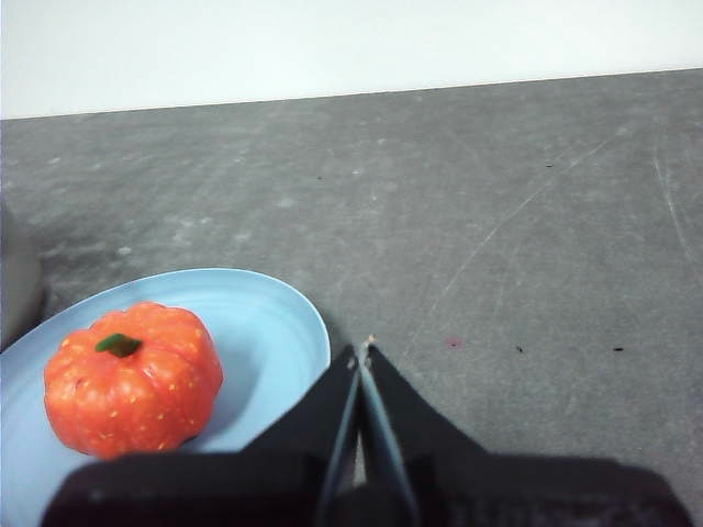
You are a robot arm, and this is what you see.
Can you tell if the surface at column 576, row 284 is closer to the camera than the surface at column 381, row 246? (Y/N)

Y

Camera distance of the surface at column 247, row 112 (centimeters)?

72.3 cm

Guess how far the surface at column 461, row 327 is from the lens. Use centimeters.

30.6 cm

Does the surface at column 291, row 354 appear closer to the camera than the surface at column 398, row 199 in this picture? (Y/N)

Y

Quick one: depth of the surface at column 210, row 419 (centimeters)?

26.6 cm

Report the point-to-point distance between the surface at column 461, row 327 and the surface at column 576, row 284. Use centimeters.

8.6 cm

